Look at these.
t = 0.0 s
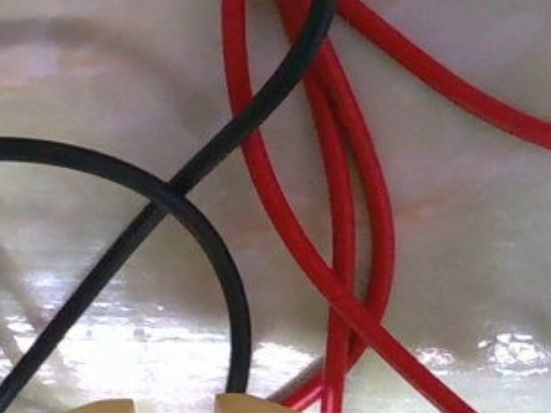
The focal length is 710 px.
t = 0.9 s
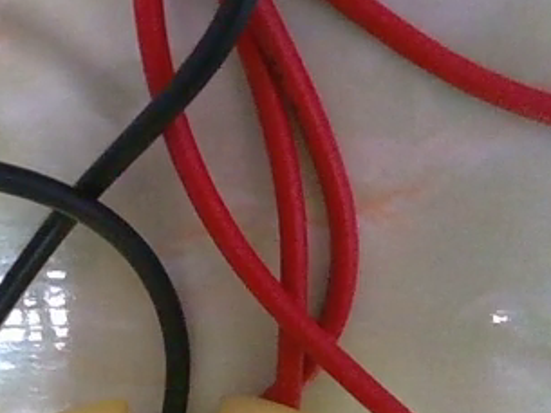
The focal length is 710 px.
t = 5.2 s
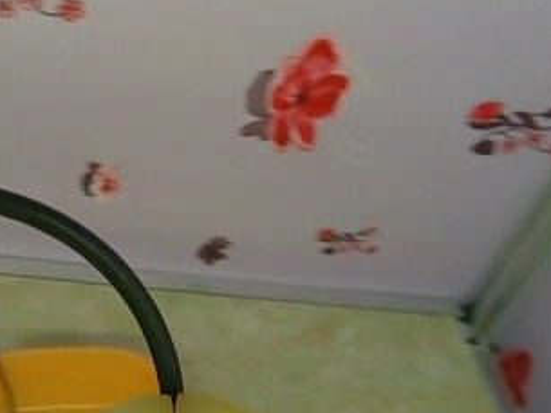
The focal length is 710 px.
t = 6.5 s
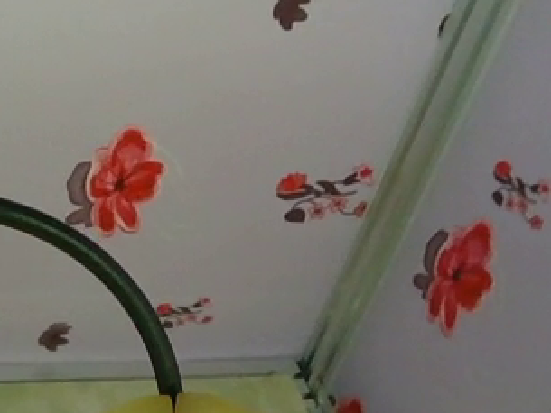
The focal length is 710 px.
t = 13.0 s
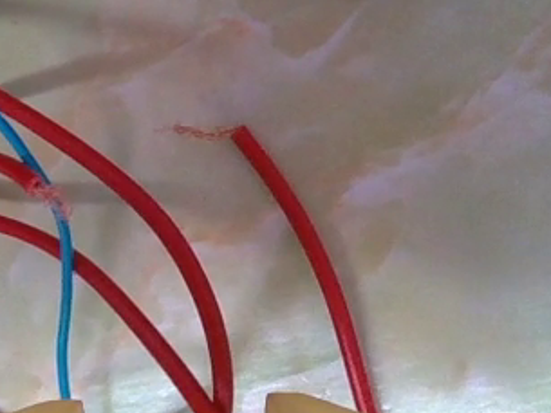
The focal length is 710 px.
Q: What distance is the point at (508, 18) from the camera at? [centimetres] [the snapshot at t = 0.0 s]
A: Looks like 9.7 cm.
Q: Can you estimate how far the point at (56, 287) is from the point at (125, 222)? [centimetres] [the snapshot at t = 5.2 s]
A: I get 9.2 cm.
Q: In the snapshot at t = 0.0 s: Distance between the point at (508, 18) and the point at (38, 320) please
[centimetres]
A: Somewhere around 8.6 cm.
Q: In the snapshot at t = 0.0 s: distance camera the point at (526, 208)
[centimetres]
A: I'd estimate 10.5 cm.
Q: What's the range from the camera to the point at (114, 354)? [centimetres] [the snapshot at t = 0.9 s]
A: 9.6 cm from the camera.
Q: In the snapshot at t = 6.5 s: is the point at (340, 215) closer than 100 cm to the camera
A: yes
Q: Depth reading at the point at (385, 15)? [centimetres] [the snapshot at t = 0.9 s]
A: It's roughly 7.7 cm from the lens.
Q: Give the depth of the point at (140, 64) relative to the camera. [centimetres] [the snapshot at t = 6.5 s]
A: Somewhere near 57.4 cm.
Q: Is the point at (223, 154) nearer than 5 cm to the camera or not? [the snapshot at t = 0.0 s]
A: no
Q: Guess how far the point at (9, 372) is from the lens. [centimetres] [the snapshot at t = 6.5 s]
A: 70.5 cm.
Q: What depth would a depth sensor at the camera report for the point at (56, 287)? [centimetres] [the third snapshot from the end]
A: 66.4 cm.
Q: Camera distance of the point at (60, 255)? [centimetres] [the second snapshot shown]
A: It's 9.0 cm away.
